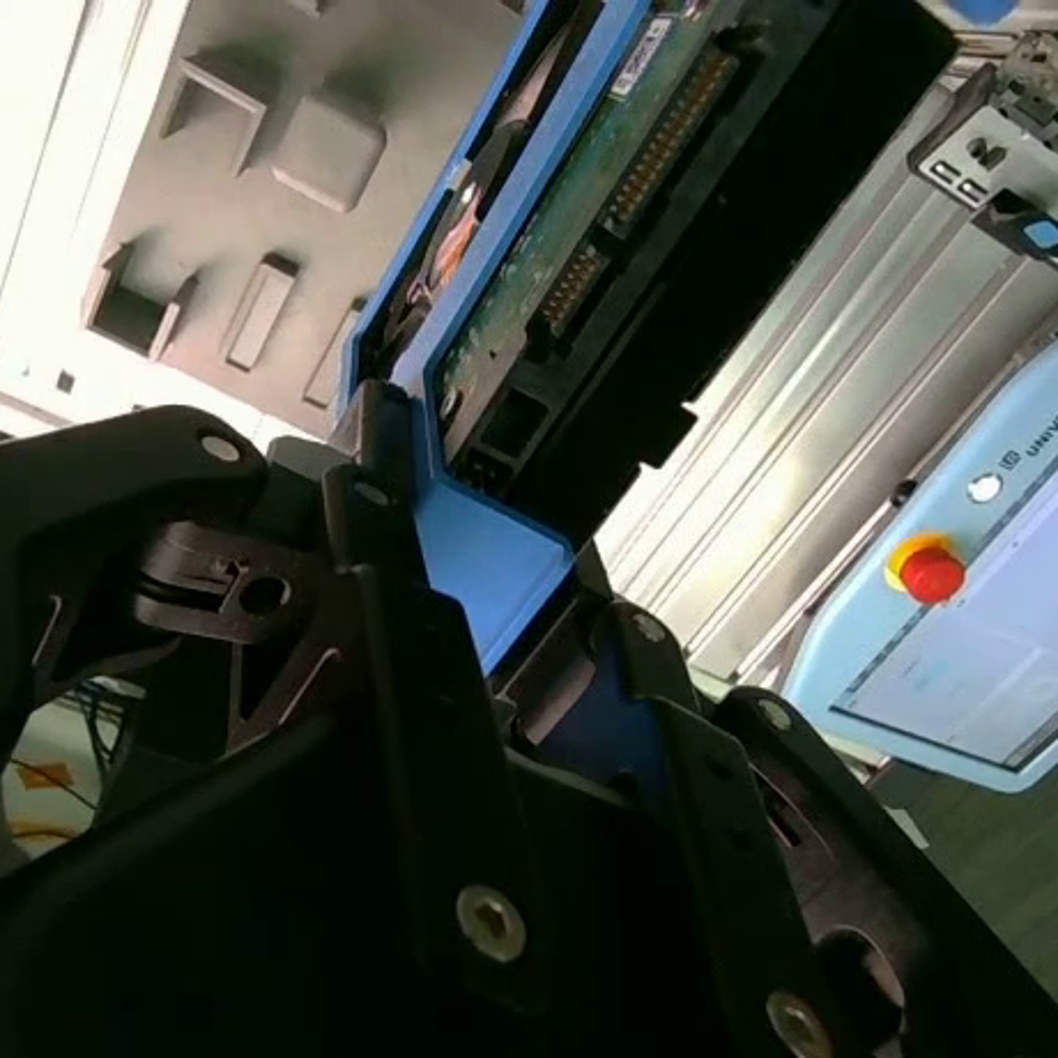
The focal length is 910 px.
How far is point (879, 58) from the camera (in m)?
0.10
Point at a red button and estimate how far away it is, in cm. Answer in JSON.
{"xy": [932, 573], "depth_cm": 46.6}
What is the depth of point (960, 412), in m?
0.49
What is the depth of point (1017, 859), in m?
1.89
